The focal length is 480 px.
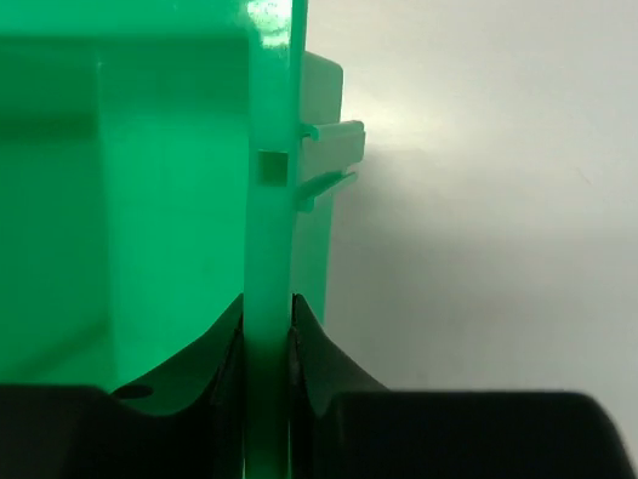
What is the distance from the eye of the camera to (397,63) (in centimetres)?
31.6

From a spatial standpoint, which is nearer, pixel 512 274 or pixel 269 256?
pixel 269 256

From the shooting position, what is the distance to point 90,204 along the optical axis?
0.625 feet

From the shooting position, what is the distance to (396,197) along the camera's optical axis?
1.052 ft

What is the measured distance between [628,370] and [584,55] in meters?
0.198

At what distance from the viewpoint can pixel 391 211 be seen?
32.2 cm

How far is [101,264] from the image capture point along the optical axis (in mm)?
201

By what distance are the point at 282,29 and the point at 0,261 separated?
0.126 meters

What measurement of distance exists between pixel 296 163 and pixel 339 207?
0.228 m

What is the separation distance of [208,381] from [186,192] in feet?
0.413

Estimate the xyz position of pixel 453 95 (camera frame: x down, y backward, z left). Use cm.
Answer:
(-9.3, -31.2, -8.6)

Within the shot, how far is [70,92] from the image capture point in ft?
0.580

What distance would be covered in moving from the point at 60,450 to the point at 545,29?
345mm

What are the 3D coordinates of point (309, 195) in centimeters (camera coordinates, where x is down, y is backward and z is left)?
(-1.1, -11.6, 0.2)

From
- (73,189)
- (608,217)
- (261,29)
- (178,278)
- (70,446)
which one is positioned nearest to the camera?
(70,446)

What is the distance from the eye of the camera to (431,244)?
31.9cm

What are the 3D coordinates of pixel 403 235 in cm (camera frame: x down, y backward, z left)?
(-0.2, -32.1, -5.6)

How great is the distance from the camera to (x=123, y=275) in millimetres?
205

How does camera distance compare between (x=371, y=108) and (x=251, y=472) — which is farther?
(x=371, y=108)

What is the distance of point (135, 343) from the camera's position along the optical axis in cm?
21.4

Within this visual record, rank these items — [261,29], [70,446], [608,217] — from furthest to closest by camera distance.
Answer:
[608,217] > [261,29] > [70,446]

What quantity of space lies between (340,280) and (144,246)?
6.24 inches

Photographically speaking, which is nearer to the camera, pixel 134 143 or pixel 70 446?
pixel 70 446
